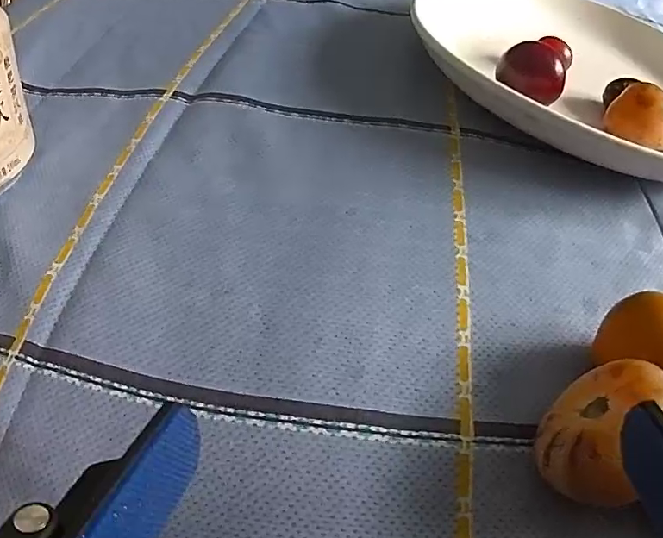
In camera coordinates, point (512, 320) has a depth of 7.4 in.
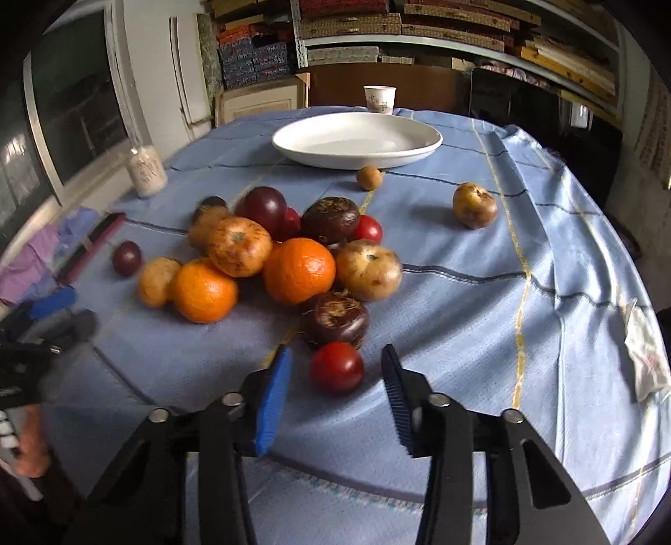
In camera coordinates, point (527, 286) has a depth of 6.4 in.
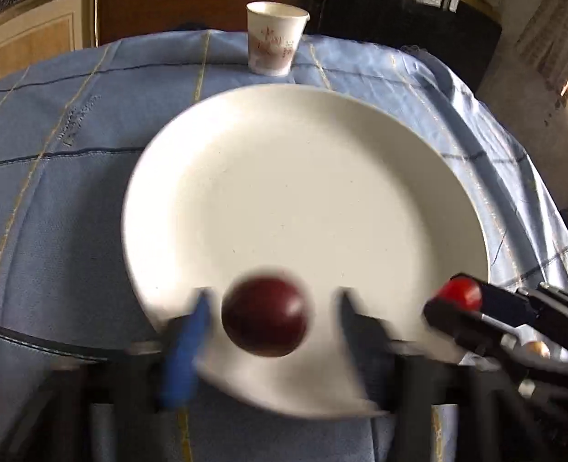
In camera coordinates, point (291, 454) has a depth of 4.7 in.
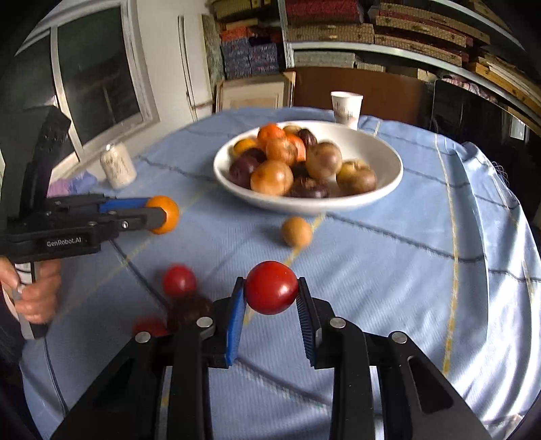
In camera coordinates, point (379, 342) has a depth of 2.7 in.
